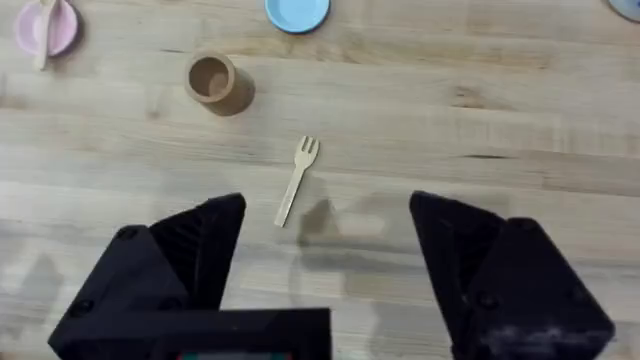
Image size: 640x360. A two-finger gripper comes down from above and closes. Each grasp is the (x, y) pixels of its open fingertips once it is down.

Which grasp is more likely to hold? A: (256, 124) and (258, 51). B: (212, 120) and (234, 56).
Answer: B

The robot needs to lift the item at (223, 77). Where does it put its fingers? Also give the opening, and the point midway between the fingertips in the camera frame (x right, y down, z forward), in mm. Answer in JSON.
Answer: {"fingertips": [[194, 111], [245, 64]], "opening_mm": 80, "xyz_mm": [-121, -100, 423]}

